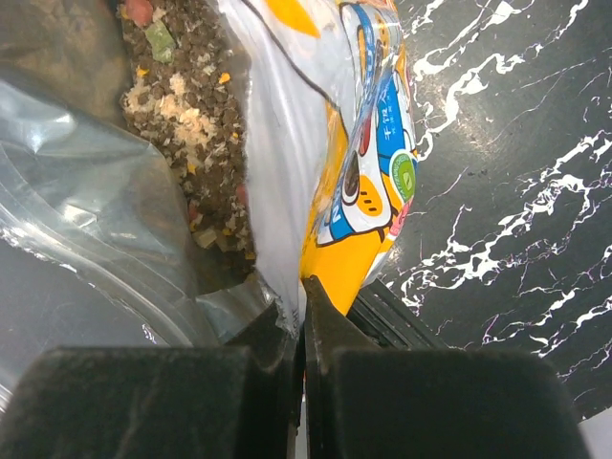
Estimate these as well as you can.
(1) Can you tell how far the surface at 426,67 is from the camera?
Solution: Around 13.8 in
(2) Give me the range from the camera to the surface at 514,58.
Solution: Around 13.3 in
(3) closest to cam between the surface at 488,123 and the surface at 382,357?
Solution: The surface at 382,357
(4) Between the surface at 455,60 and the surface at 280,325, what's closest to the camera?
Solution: The surface at 280,325
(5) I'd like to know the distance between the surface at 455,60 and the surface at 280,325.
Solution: Around 13.5 in
